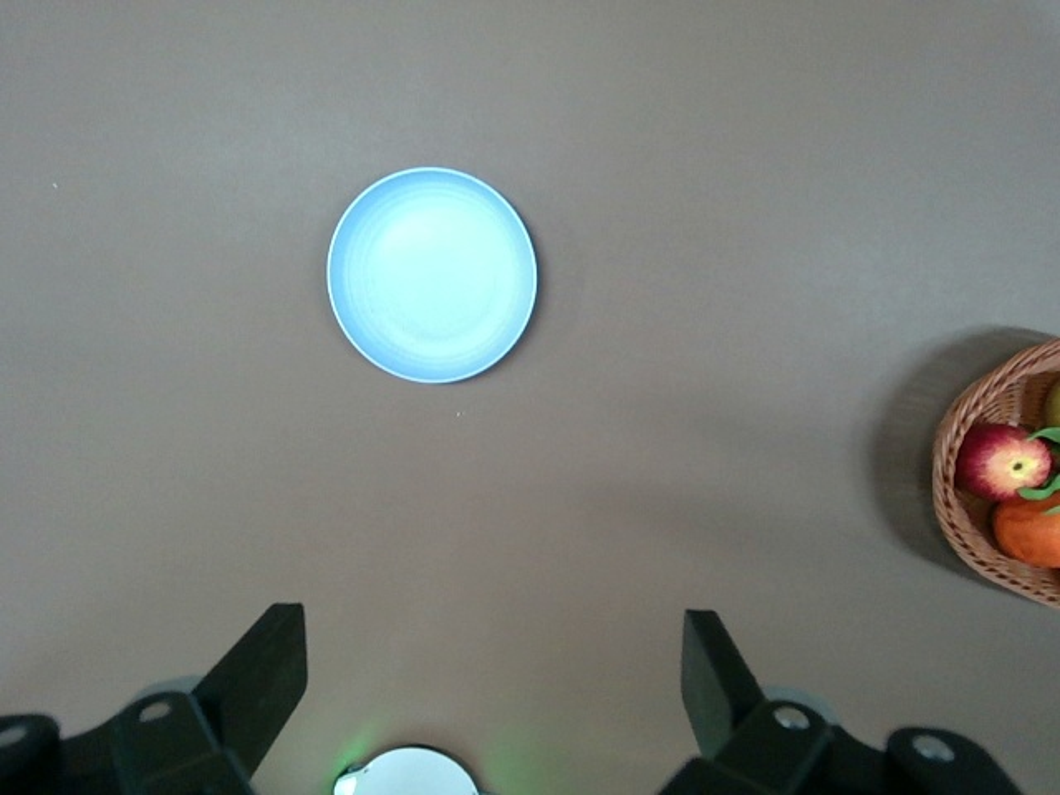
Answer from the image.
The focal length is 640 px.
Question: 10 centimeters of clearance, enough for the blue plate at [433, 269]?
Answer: No.

